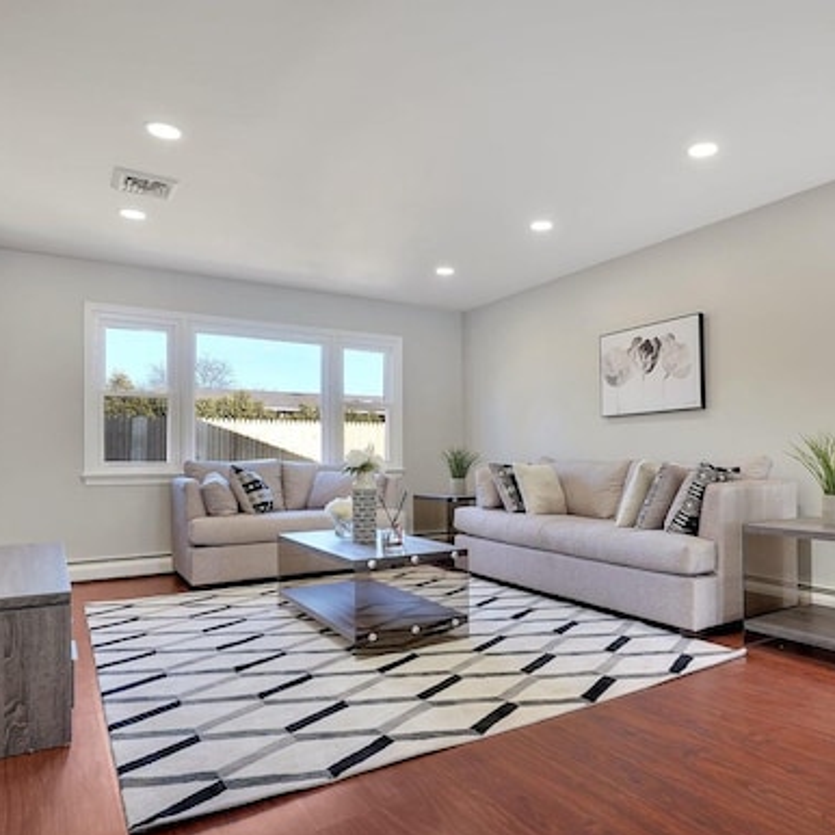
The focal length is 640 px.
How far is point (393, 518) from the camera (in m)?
3.543
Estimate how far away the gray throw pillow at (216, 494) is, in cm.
469.9
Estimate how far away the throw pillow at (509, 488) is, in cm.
488.7
